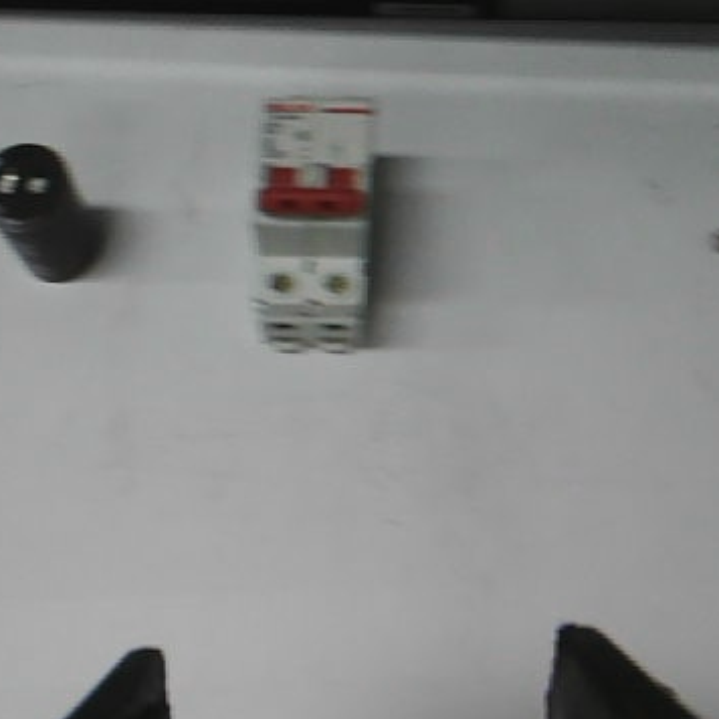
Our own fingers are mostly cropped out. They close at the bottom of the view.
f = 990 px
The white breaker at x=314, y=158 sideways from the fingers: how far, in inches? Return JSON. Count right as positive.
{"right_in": -0.6}
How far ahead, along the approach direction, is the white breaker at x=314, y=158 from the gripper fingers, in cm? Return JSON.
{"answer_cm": 21.2}
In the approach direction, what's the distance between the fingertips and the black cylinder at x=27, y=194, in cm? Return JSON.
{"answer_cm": 23.1}
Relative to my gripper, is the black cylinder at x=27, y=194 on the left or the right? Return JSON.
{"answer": "left"}
